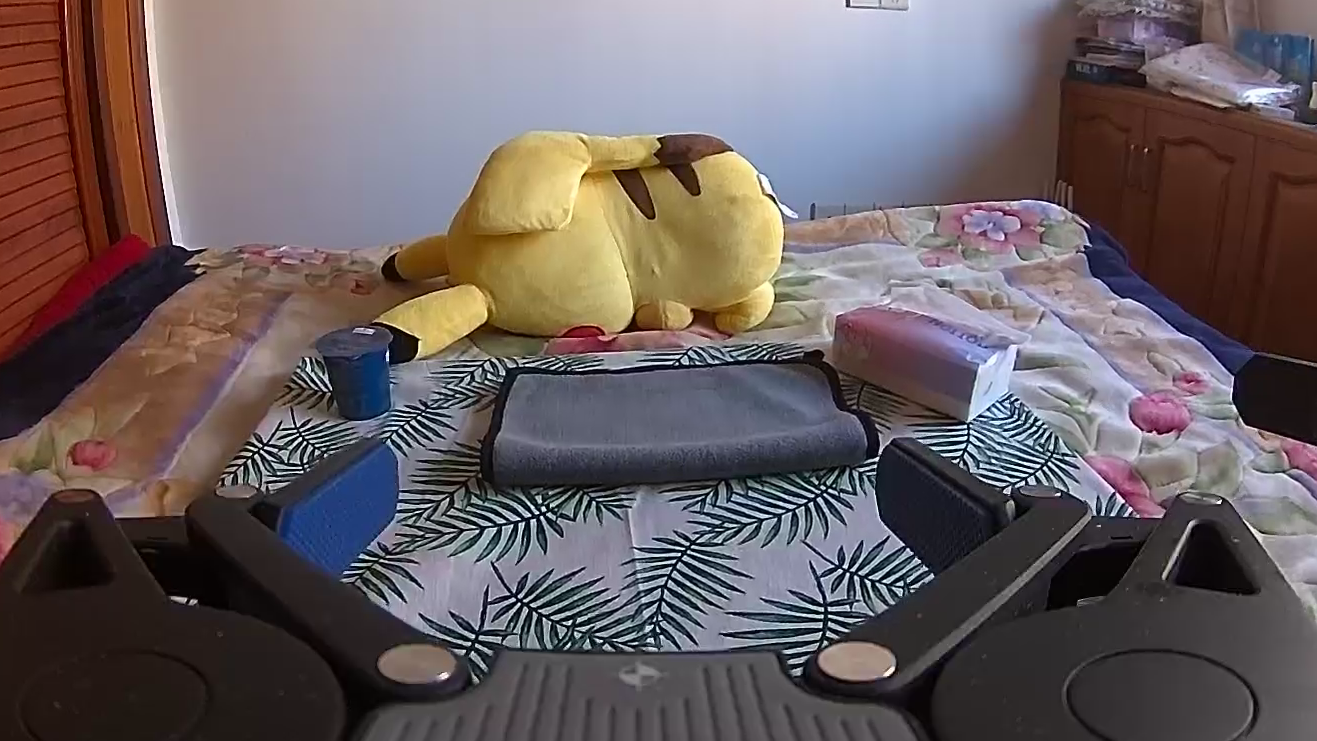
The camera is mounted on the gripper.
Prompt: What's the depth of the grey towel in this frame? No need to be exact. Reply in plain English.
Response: I'd say 59 centimetres.

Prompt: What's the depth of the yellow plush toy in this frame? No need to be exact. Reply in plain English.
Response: I'd say 83 centimetres.

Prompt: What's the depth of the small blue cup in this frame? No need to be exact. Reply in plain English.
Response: I'd say 59 centimetres.

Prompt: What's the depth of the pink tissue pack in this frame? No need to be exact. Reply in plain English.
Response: I'd say 61 centimetres.

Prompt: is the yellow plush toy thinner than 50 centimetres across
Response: yes

